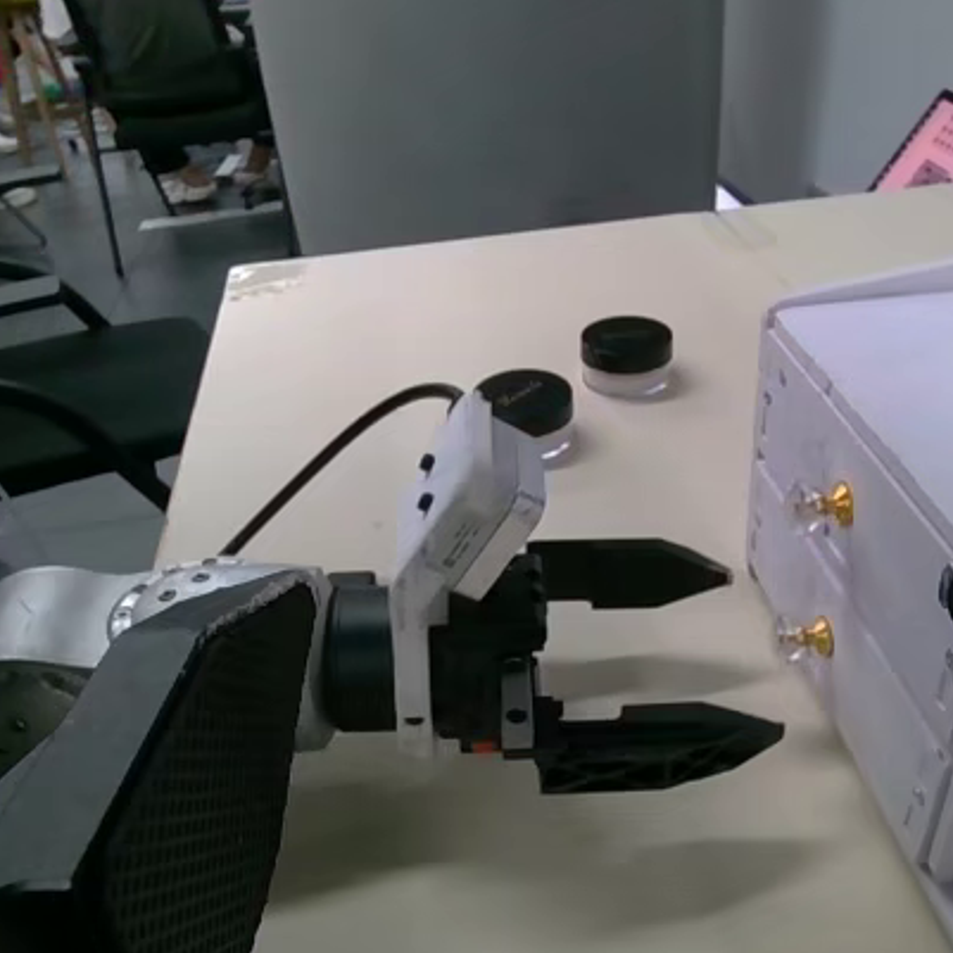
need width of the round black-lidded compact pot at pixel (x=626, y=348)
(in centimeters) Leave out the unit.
5.1
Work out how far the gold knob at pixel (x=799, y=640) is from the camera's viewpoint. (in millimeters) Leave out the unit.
327
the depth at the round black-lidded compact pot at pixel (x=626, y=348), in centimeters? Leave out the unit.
53.6
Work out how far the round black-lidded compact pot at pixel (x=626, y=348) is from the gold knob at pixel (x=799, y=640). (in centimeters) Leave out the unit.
25.5
